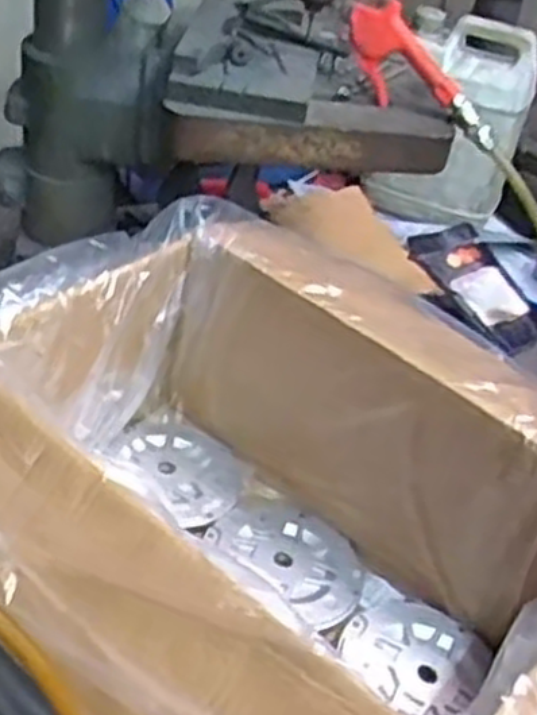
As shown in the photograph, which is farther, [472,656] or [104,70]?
[104,70]

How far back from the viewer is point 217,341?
2.936ft

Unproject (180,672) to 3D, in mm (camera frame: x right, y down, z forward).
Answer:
(-50, 176, 555)

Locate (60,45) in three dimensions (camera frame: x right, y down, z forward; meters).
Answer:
(-0.200, -0.300, 0.916)

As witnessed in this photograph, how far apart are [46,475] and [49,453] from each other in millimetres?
15

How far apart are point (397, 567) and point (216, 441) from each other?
20.6 cm

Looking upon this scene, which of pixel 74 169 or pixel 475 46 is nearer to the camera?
pixel 74 169

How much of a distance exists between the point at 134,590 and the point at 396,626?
298 millimetres

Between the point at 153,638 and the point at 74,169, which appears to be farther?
the point at 74,169

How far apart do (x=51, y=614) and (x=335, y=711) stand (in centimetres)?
17.9

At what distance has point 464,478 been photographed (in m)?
0.770

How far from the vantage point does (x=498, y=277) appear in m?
1.179

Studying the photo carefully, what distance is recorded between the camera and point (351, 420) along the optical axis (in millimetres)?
860

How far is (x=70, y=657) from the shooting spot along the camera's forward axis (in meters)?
0.582

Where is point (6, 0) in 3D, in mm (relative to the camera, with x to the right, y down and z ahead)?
(-391, -532, 1415)

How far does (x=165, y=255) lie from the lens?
823 millimetres

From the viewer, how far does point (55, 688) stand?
1.541 feet

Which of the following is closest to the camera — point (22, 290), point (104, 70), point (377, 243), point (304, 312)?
point (22, 290)

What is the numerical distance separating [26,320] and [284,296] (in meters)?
0.223

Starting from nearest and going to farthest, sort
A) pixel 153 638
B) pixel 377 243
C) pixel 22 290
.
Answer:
pixel 153 638 < pixel 22 290 < pixel 377 243

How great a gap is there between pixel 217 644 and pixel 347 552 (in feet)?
1.062

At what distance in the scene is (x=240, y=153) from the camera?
876 millimetres

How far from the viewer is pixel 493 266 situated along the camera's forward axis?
1179mm
